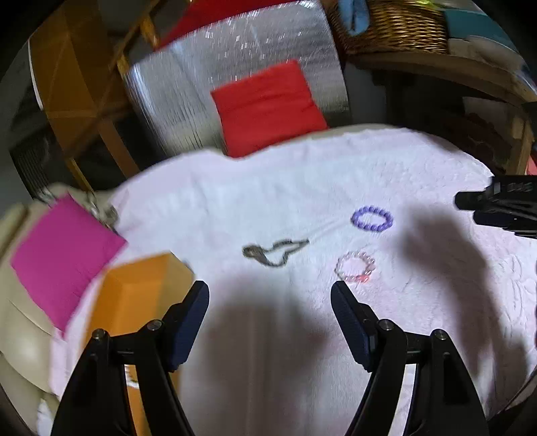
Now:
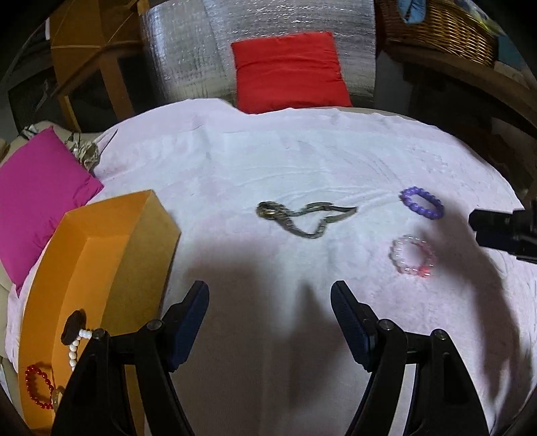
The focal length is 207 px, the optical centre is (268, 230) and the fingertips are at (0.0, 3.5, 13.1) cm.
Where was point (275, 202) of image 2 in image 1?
[254, 244]
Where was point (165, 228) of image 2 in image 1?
[183, 276]
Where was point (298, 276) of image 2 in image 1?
[269, 296]
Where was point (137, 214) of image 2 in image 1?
[163, 271]
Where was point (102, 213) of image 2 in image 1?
[136, 269]
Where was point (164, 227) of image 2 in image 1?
[182, 275]
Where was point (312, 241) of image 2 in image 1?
[279, 269]
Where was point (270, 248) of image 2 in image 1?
[251, 279]
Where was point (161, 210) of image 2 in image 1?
[179, 264]
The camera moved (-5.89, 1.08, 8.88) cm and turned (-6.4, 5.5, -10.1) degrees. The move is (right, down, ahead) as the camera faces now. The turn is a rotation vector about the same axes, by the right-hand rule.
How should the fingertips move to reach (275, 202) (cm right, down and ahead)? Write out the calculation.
In image 1: (254, 244)
Lens distortion: small
Without the rotation = (254, 244) rotated by (6.4, -5.5, 10.1) degrees = (234, 217)
Shift in x = 234 − 275 = -41 px
Pixels from centre = 234 − 268 = -34 px
Depth = (focal length × move right − pixels from centre × move ahead) / shift = (207 × (-5.89) − (-34) × 8.88) / (-41) = (-1219.23 − (-301.92)) / (-41) = -917.31 / (-41) = 22.4 cm
Right of the camera = (x − centre x) × depth / focal length = (275 − 268) × 22.4 / 207 = 0.8 cm
Down from the camera = (y − centre y) × depth / focal length = (202 − 230) × 22.4 / 207 = -3.0 cm
Offset = (right, down, depth) − fingertips = (0.8, -3.0, 22.4) − (0.0, 3.5, 13.1) = (0.8, -6.5, 9.3) cm
Would closing now pinch that exact spot? no
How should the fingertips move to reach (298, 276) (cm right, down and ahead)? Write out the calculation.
In image 1: (269, 296)
Lens distortion: small
Without the rotation = (269, 296) rotated by (6.4, -5.5, 10.1) degrees = (240, 269)
Shift in x = 240 − 298 = -58 px
Pixels from centre = 240 − 268 = -28 px
Depth = (focal length × move right − pixels from centre × move ahead) / shift = (207 × (-5.89) − (-28) × 8.88) / (-58) = (-1219.23 − (-248.64)) / (-58) = -970.59 / (-58) = 16.7 cm
Right of the camera ≈ 2.5 cm
Down from the camera ≈ 3.9 cm
Offset = (right, down, depth) − fingertips = (2.5, 3.9, 16.7) − (0.0, 3.5, 13.1) = (2.5, 0.4, 3.6) cm
Would closing now pinch that exact spot? no
